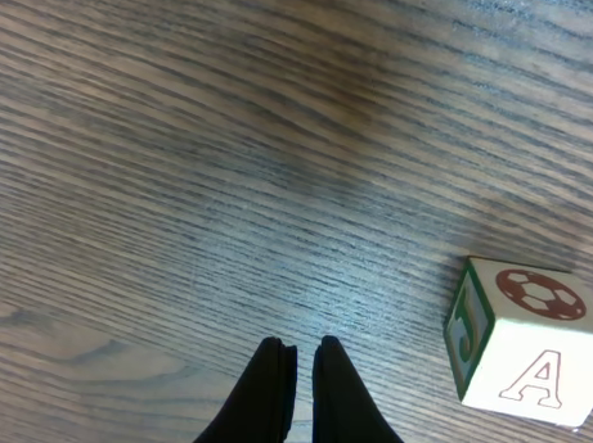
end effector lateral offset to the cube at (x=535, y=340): 0.058 metres to the right
